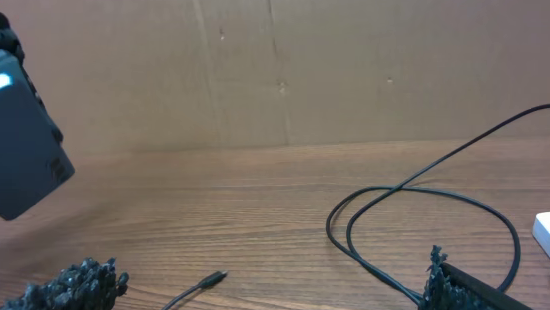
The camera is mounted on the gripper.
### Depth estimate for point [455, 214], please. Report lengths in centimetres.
39.1 centimetres.

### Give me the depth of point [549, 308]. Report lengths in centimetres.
26.7 centimetres.

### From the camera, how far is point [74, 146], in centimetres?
81.9 centimetres.

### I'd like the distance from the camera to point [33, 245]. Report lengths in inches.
18.5 inches.

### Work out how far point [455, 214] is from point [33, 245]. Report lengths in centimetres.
58.5 centimetres.

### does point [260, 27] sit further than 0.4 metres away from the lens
Yes.

